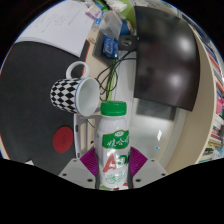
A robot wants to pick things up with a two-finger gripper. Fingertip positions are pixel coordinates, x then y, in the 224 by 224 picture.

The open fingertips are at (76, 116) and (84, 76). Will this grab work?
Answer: Yes

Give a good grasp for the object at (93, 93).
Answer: [[77, 117], [83, 75]]

